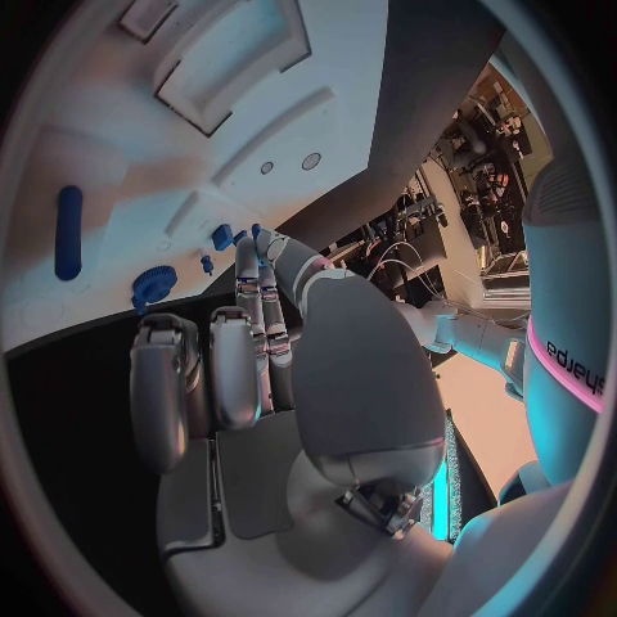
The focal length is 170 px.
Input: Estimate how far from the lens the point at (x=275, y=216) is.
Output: About 23.8 centimeters.
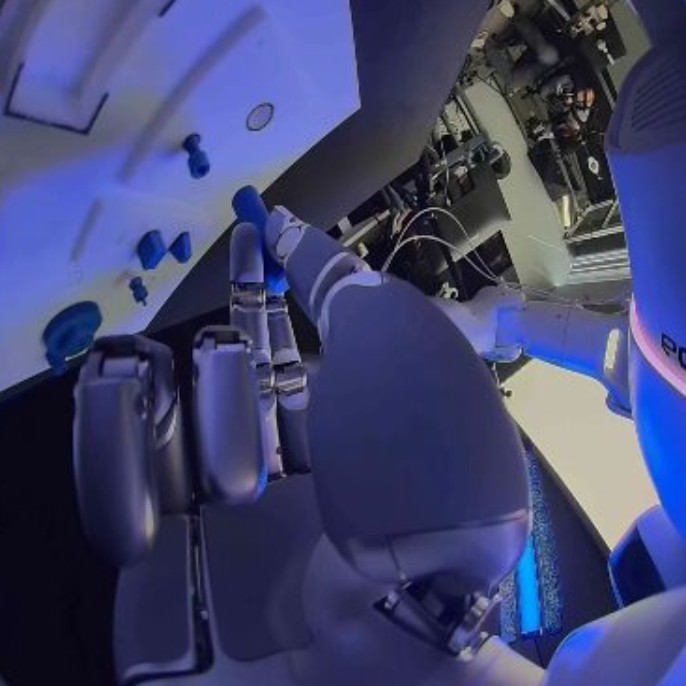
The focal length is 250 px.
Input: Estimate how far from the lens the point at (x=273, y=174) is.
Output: About 22.9 centimeters.
